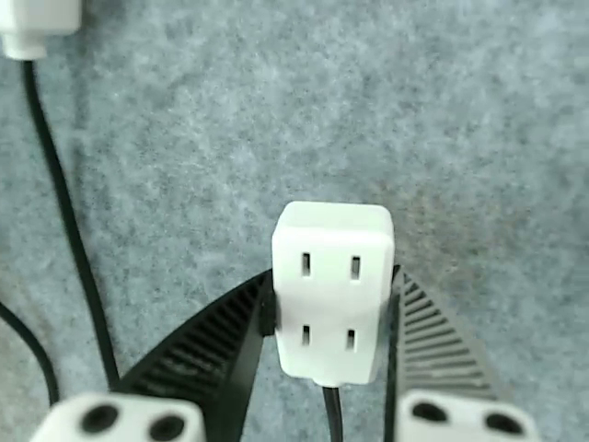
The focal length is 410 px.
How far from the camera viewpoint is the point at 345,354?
0.385 ft

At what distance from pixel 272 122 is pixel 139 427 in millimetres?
92

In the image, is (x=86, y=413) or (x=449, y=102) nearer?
(x=86, y=413)

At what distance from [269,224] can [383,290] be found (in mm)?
50

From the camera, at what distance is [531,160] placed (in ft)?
0.383

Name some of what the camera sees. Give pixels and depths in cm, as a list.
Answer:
- white four-slot plastic outlet block (334, 242): 10.3 cm

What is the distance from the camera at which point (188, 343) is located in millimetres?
93

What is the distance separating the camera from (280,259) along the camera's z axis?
0.108 meters

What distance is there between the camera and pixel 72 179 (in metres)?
0.156

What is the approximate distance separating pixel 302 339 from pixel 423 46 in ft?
0.289

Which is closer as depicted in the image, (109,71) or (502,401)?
(502,401)

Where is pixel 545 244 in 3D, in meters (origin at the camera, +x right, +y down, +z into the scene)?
(0.074, 0.007, 0.122)

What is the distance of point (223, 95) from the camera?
13.2 cm

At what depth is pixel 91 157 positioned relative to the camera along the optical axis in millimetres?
151

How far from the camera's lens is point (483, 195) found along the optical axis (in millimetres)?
122

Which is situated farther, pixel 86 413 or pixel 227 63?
pixel 227 63

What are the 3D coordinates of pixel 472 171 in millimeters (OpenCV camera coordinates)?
(52, -14, 121)

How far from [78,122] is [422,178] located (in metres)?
0.119
